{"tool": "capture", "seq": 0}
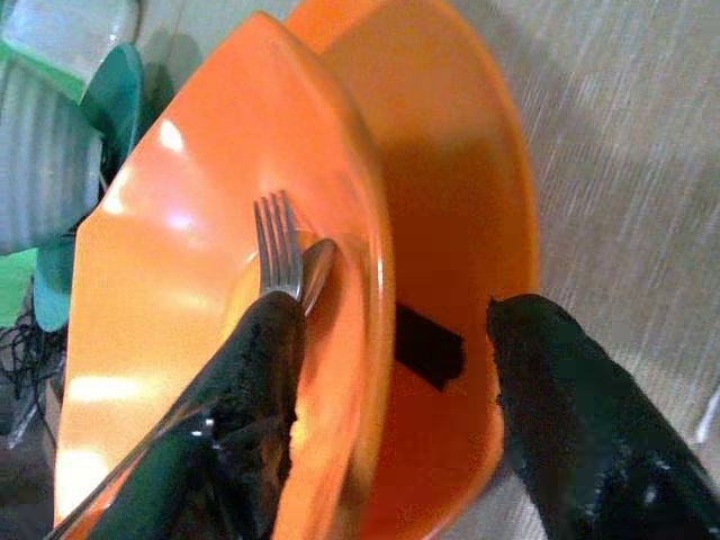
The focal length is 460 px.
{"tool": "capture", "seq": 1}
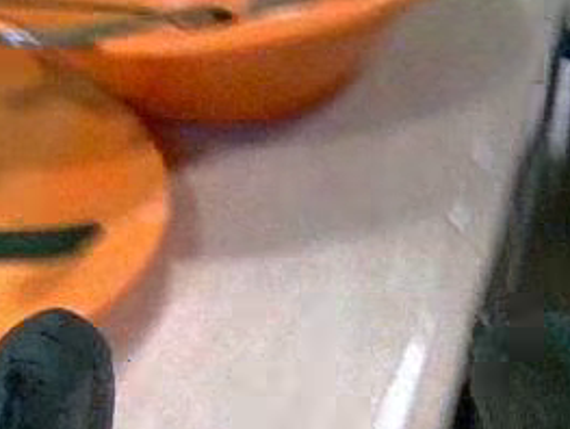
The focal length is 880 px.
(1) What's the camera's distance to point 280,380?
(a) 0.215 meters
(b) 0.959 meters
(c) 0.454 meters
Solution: (a) 0.215 meters
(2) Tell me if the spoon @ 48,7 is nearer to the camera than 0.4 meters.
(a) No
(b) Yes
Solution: (b) Yes
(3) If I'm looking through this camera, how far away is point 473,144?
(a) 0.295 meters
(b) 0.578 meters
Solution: (a) 0.295 meters
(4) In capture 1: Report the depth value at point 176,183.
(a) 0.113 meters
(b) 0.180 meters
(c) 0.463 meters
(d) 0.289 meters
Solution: (d) 0.289 meters
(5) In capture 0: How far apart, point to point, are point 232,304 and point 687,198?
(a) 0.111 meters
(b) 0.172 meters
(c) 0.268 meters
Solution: (b) 0.172 meters
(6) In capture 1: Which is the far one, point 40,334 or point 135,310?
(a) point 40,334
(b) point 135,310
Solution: (b) point 135,310
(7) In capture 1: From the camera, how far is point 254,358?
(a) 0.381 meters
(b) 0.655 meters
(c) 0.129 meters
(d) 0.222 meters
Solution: (d) 0.222 meters
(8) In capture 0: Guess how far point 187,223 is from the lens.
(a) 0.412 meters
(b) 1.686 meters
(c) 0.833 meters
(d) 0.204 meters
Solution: (d) 0.204 meters
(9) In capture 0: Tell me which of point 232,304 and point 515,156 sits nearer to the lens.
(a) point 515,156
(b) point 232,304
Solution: (a) point 515,156
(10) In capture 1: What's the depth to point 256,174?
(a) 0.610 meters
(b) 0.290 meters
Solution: (b) 0.290 meters
